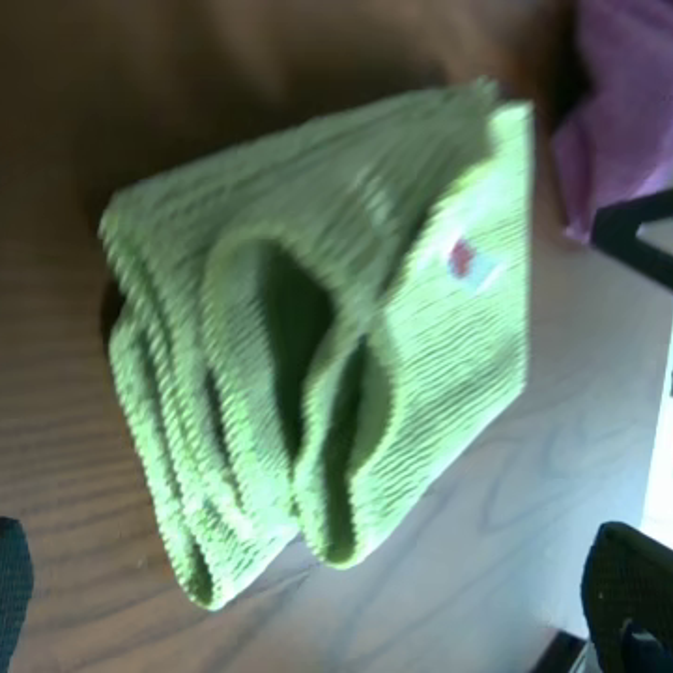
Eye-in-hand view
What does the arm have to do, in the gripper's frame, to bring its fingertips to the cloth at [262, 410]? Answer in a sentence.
Seen from the gripper's frame, the fingertips reach the cloth at [262, 410] by moving 0.8 cm to the left, 0.2 cm up and 3.7 cm forward.
